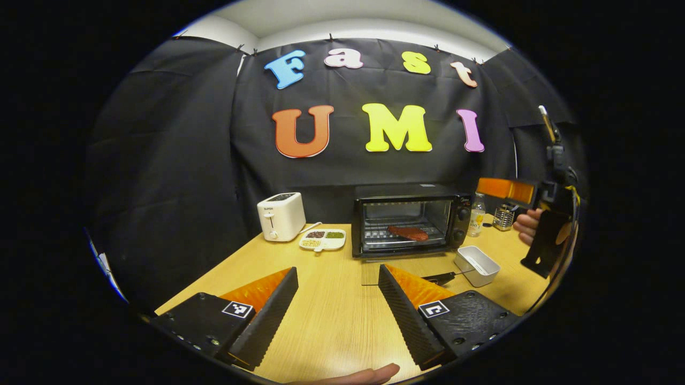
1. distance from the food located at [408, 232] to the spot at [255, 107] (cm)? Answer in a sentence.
The direct distance between the food located at [408, 232] and the spot at [255, 107] works out to 92.8 cm.
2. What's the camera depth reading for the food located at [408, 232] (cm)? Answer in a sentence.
The camera's distance to the food located at [408, 232] comes out to 46.6 cm.
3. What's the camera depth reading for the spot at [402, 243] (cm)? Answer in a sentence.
The estimated depth of the spot at [402, 243] from the camera is 43.5 cm.
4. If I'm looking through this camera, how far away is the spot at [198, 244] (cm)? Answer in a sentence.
The spot at [198, 244] lies at roughly 53.0 cm from the camera.
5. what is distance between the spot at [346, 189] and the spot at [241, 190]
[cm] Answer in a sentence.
Measured point to point, the spot at [346, 189] and the spot at [241, 190] are 53.7 cm apart.
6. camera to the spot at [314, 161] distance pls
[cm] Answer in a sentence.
From where the picture was taken, the spot at [314, 161] is about 76.7 cm away.
